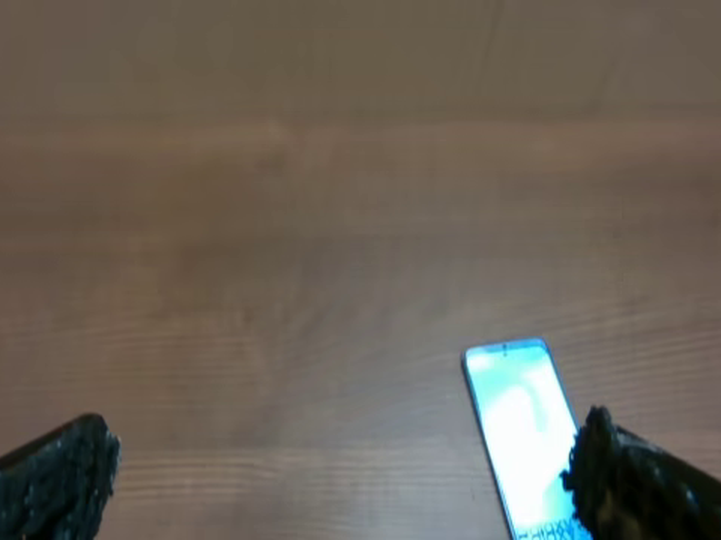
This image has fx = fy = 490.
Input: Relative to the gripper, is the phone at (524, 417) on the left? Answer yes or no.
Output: no
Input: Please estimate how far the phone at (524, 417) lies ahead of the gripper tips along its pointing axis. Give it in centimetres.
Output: approx. 23.2cm
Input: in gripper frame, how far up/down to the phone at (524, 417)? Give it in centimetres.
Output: down: 20.8cm
